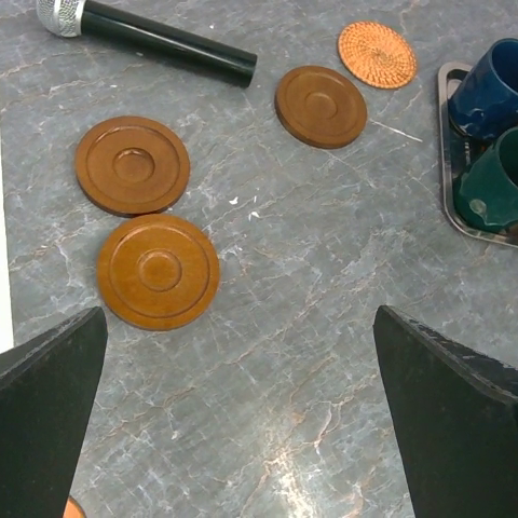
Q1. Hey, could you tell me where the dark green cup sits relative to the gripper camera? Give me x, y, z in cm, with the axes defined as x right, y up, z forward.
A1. (25.3, 7.0, 48.6)

